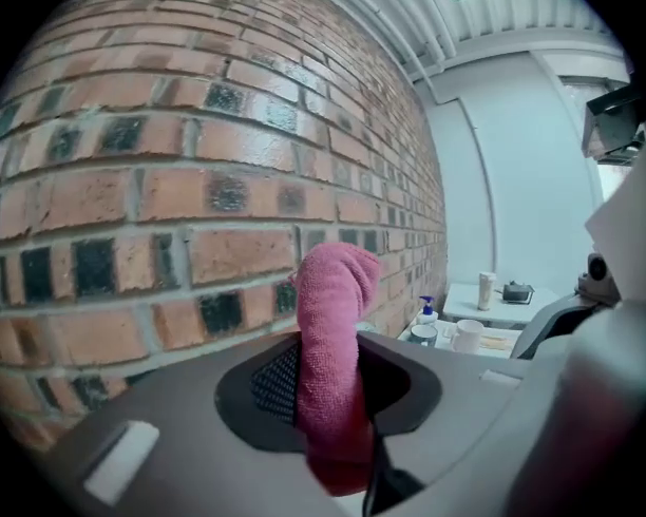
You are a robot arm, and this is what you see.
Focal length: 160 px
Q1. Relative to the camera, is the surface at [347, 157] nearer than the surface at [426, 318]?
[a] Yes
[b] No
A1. a

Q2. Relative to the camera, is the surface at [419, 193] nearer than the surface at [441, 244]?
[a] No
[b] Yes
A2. b

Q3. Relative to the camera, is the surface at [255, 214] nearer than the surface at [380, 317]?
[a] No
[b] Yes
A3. b

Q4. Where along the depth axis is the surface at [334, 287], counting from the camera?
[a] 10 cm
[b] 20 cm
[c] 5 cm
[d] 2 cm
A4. a

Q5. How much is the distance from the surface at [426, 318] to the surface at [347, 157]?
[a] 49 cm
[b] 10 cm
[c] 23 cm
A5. a

